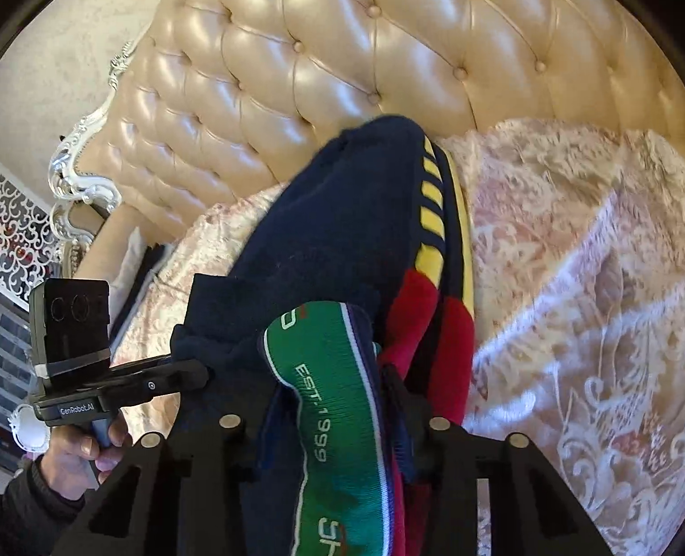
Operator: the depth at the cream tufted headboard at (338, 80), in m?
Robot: 0.323
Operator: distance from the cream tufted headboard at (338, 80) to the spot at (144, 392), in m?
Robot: 0.432
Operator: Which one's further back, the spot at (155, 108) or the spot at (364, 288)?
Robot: spot at (155, 108)
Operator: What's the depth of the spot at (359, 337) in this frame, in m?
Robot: 0.096
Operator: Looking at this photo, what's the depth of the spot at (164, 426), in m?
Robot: 0.249
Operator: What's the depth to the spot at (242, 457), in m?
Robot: 0.060
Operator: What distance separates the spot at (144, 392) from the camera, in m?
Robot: 0.152
